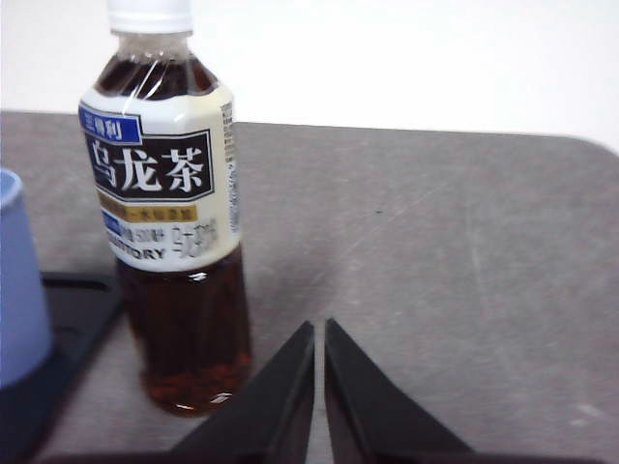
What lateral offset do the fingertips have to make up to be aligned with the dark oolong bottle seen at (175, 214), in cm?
6.5 cm left.
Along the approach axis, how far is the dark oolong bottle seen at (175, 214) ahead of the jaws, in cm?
8.3 cm.
